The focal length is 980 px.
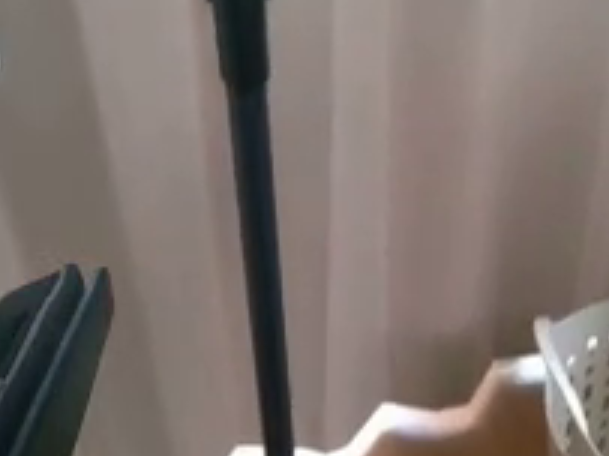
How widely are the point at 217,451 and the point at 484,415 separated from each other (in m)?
0.387

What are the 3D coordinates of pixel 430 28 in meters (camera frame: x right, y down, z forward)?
(0.129, -0.201, 1.014)

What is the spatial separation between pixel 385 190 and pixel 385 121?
8.6cm

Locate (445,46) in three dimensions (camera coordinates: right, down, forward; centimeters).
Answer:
(14.6, -18.6, 103.1)

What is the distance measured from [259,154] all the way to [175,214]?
1.520 feet

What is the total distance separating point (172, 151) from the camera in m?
0.983

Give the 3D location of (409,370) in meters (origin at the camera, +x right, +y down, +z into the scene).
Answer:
(0.138, 0.188, 1.282)

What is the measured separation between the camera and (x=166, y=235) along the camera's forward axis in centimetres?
102.2

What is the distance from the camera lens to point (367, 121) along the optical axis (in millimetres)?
1039

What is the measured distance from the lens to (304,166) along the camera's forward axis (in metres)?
1.034

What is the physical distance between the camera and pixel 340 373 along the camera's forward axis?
120.5 centimetres

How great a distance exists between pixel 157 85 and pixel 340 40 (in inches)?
7.07

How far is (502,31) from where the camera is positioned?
1.042m

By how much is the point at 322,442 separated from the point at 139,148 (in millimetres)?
494

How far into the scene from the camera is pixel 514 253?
4.021ft

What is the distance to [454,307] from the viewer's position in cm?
122.9

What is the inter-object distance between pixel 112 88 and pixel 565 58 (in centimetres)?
50.1

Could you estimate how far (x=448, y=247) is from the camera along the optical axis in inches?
46.18
